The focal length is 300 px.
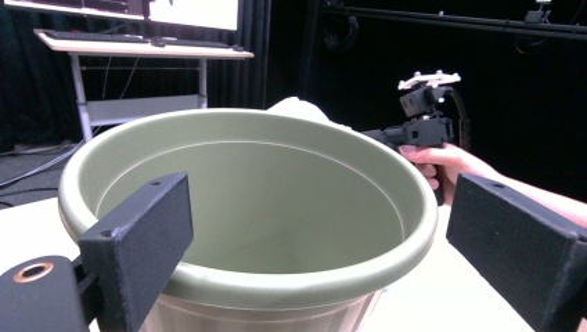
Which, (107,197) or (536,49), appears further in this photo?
(536,49)

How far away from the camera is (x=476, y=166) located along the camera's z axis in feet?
1.103

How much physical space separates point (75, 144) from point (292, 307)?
2.509 metres

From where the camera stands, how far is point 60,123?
199.1 centimetres

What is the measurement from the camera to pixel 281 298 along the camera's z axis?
10.1 cm

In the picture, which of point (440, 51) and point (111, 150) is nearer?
point (111, 150)

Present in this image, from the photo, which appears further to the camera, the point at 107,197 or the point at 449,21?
the point at 449,21

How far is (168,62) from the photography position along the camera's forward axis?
6.798 ft

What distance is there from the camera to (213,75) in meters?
2.421

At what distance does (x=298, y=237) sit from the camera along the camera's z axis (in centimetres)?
26.1

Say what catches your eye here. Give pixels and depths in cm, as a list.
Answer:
- bucket (277, 208): 26.6 cm

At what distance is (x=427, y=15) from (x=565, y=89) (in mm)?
597

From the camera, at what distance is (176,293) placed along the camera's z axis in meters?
0.101

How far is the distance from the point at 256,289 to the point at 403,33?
1583 millimetres

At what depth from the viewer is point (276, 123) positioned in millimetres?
261

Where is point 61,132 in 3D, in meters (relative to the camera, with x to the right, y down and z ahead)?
(-1.570, -0.231, 2.016)

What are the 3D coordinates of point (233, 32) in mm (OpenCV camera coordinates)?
(-443, -984, 2203)

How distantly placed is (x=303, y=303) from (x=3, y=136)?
2.515 metres
